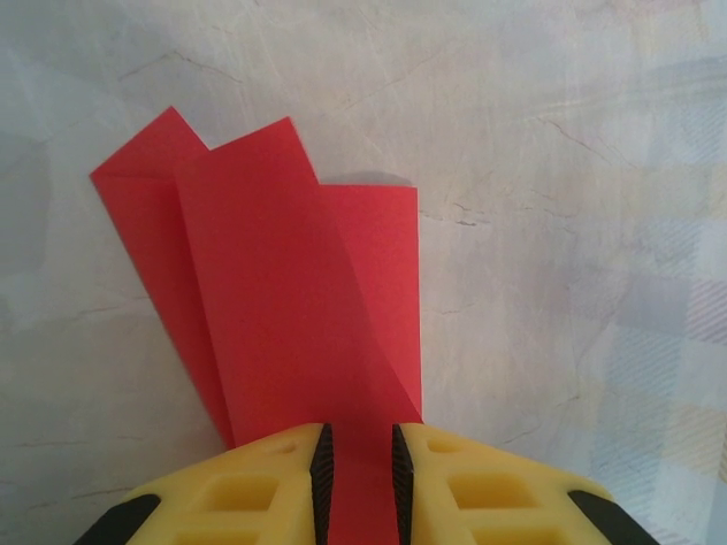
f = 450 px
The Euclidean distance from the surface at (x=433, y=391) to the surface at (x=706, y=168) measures 33 centimetres.
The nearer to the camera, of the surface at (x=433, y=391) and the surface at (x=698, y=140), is the surface at (x=433, y=391).
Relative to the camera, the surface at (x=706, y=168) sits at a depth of 33 centimetres.
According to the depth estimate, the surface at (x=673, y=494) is 38 centimetres from the camera.
